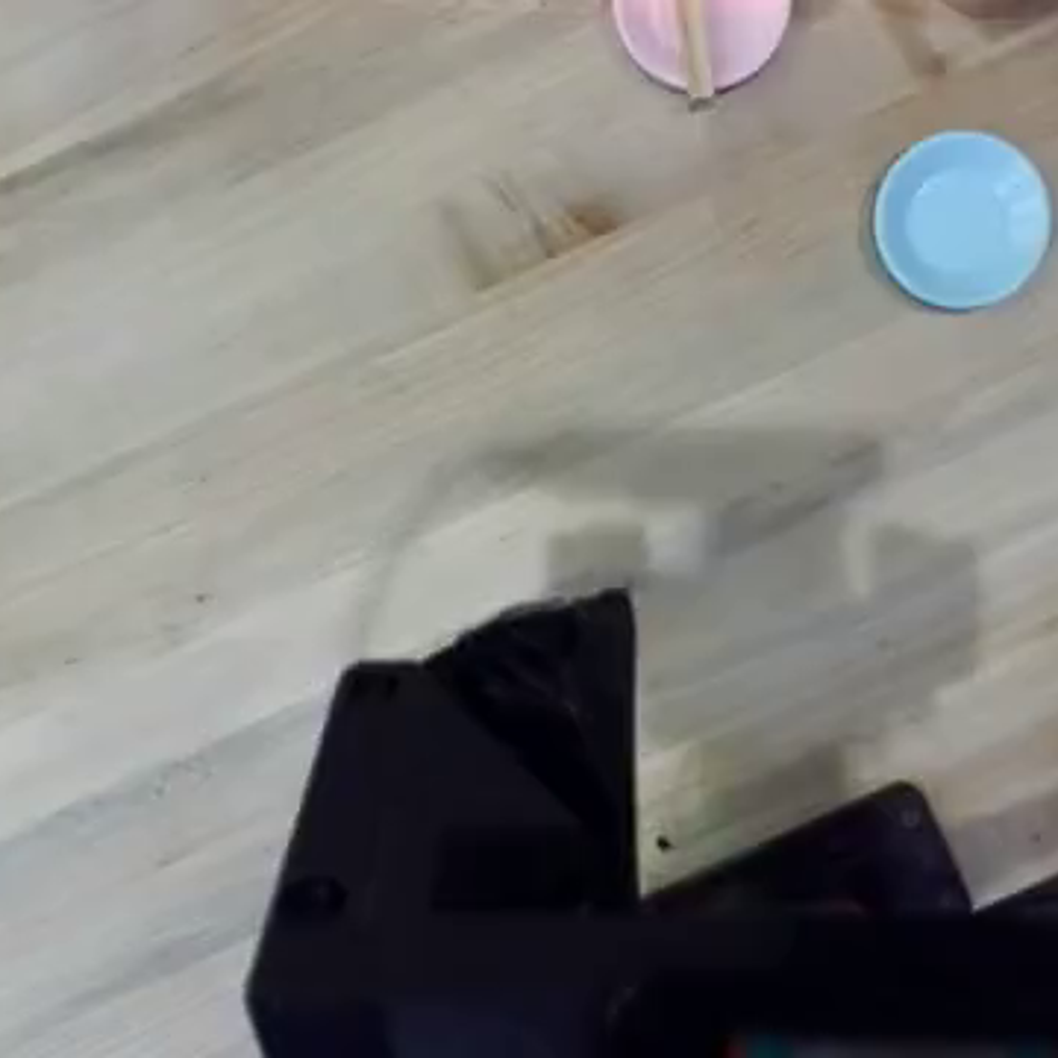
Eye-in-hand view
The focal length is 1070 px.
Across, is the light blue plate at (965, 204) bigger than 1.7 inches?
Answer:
yep
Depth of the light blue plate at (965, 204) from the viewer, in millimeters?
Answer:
487 millimeters
